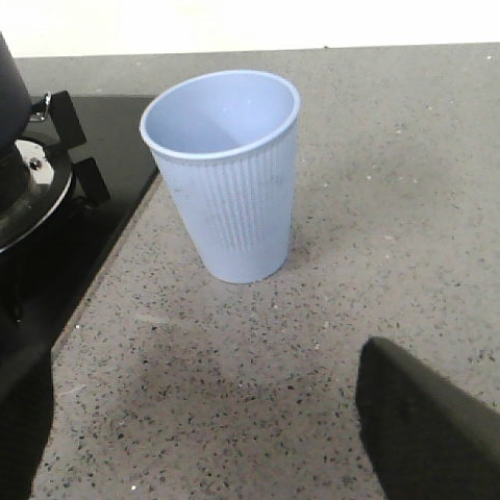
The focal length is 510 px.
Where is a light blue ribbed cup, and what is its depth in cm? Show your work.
Position in the image: (219, 132)
Endpoints: (210, 271), (222, 72)
Size in pixels = sqrt((222 - 210)^2 + (271 - 72)^2) = 199 px
Actual size: about 11.7 cm
Distance from the camera = focal length * actual size / size in pixels = 510 * 11.7 / 199 = 30.0 cm
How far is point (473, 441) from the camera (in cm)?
7.3
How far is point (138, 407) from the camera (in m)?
0.268
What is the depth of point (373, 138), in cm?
39.8
